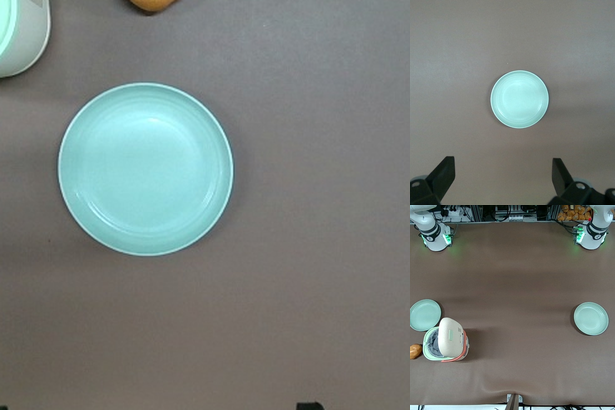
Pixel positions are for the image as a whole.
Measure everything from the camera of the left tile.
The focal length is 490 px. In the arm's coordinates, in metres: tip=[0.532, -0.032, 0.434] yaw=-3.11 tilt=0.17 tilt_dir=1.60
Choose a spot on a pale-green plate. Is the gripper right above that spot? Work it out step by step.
Pale-green plate: at (145, 168)
Where the gripper would land: (181, 169)
Gap right in the picture ≈ -0.040 m
Gap up in the picture ≈ 0.002 m
Picture right, in the arm's axes = (cos(yaw), sin(yaw)) = (cos(-3.11), sin(-3.11)) = (-1.000, -0.032)
Picture up, in the arm's axes = (-sin(yaw), cos(yaw)) = (0.032, -1.000)
Move = gap right × picture right + gap up × picture up = -0.040 × (-1.000, -0.032) + 0.002 × (0.032, -1.000) = (0.040, -0.001) m
New position = tip + move = (0.532, -0.032) + (0.040, -0.001) = (0.572, -0.033) m
Distance to move = √(0.040² + (-0.001)²) = 0.040 m
Lined up (within 0.02 m)? 0.040 ≥ 0.02, so no
